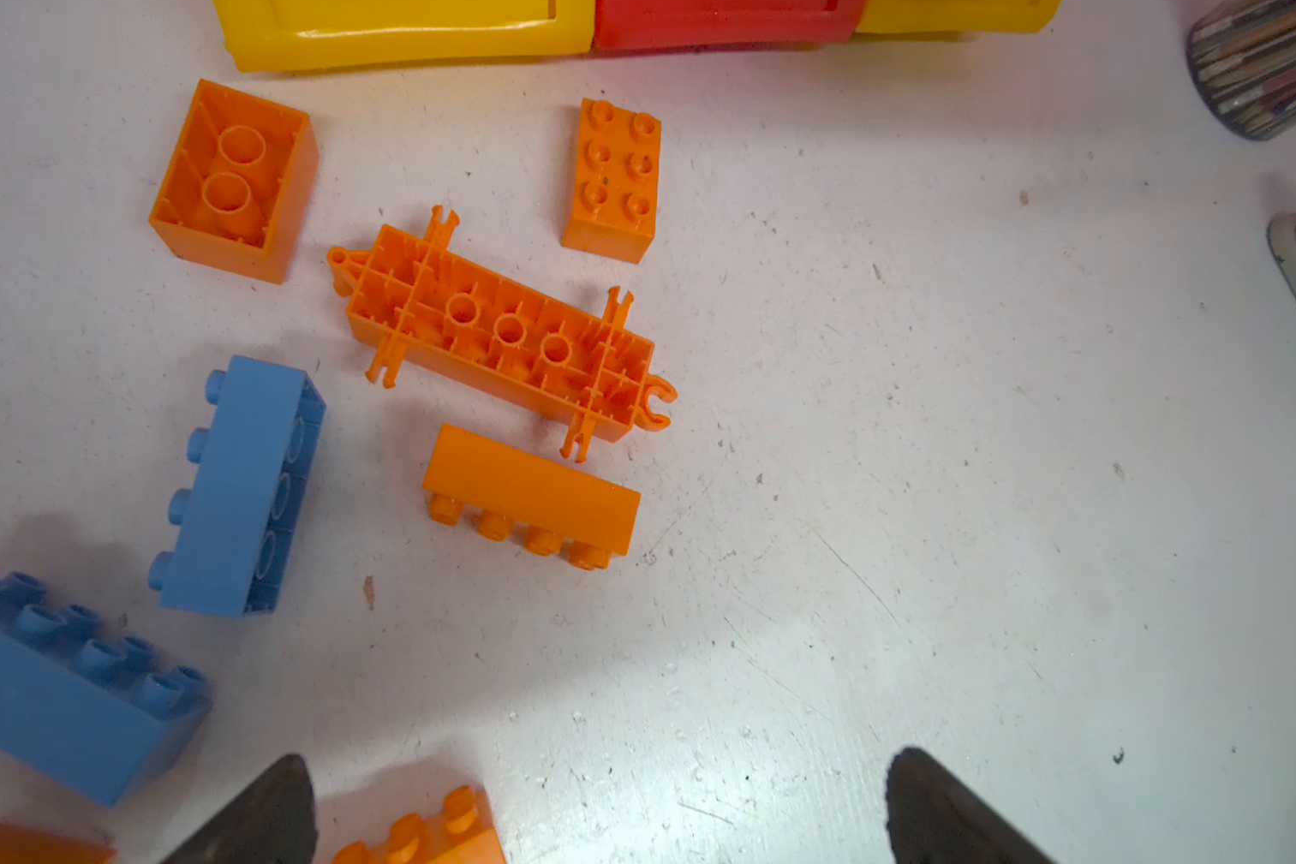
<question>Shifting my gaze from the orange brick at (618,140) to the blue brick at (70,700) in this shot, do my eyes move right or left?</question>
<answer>left</answer>
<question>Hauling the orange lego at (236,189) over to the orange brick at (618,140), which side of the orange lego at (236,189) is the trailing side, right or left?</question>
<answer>left</answer>
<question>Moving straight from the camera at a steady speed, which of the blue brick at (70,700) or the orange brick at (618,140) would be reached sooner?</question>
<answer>the blue brick</answer>
